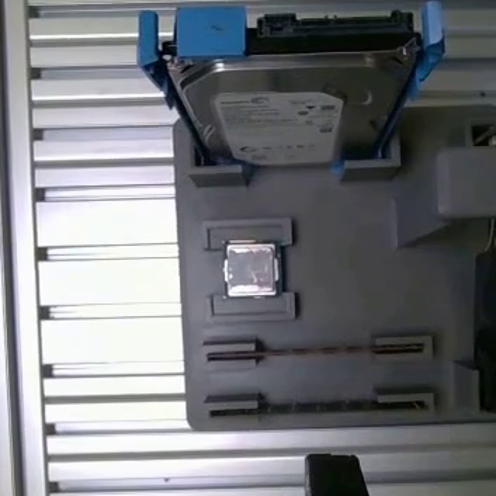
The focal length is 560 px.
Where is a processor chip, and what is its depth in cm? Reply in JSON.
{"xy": [250, 269], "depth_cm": 35.0}
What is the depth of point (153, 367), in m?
0.373
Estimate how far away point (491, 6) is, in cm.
36.3
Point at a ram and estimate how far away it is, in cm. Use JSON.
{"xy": [319, 350], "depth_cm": 36.2}
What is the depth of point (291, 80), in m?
0.229
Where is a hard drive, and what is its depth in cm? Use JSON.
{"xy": [290, 113], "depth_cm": 26.3}
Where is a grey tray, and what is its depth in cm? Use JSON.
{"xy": [364, 260], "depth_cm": 36.2}
